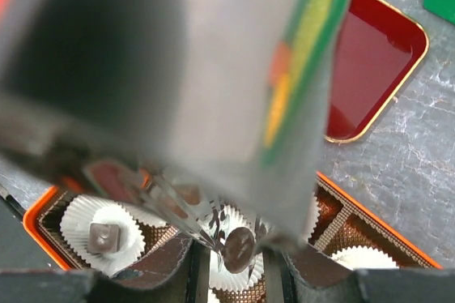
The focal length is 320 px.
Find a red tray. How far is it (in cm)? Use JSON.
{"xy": [382, 45], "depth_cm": 35.0}
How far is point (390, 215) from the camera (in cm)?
31.3
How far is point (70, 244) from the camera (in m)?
0.284
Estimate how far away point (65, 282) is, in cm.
3.4
